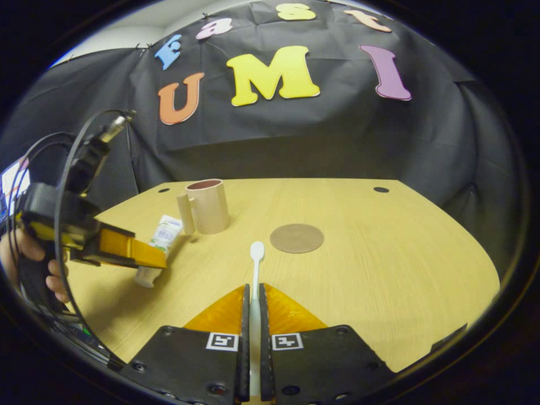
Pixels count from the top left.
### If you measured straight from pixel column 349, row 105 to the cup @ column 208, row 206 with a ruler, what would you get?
The distance is about 59.0 cm.

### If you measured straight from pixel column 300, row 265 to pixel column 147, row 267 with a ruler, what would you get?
The distance is about 22.4 cm.

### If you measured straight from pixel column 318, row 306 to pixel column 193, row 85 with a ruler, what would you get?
The distance is about 100.7 cm.

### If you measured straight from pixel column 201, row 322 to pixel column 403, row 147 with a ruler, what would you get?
The distance is about 76.2 cm.

